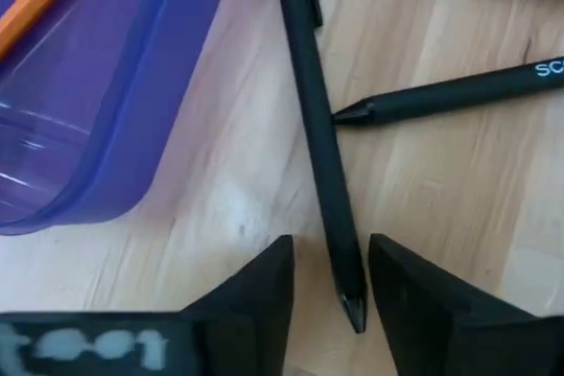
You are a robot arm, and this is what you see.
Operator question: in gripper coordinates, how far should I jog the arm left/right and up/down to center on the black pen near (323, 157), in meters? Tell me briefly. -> You'd move 0.004 meters left and 0.028 meters up.
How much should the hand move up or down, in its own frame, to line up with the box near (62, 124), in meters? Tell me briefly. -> Move 0.036 meters up.
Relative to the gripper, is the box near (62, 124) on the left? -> Yes
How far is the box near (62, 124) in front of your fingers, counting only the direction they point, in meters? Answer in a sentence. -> The approach-axis offset between the TCP and the box near (62, 124) is 0.029 meters.
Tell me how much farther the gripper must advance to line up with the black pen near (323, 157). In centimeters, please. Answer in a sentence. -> Counting only the direction the gripper points, the black pen near (323, 157) is ahead of the jaw tips by 1.1 centimeters.
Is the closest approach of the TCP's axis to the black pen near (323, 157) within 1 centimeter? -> No
